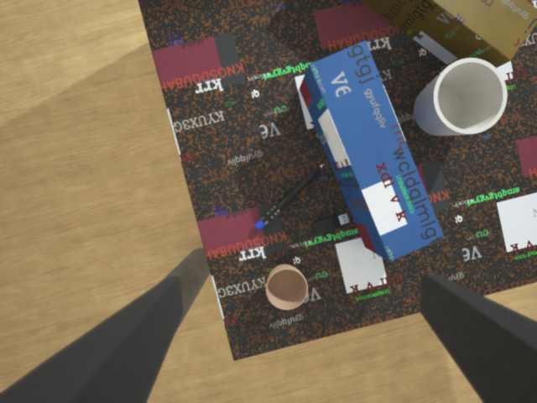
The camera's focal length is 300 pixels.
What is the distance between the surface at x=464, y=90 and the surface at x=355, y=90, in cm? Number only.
17

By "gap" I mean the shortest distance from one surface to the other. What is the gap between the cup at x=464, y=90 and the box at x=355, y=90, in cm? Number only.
5

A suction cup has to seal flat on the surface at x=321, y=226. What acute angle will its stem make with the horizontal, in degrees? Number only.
88

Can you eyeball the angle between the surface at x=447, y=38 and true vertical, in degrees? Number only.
0

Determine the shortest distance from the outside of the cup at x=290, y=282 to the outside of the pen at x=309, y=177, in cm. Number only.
5

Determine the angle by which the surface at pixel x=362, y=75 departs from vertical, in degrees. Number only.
90

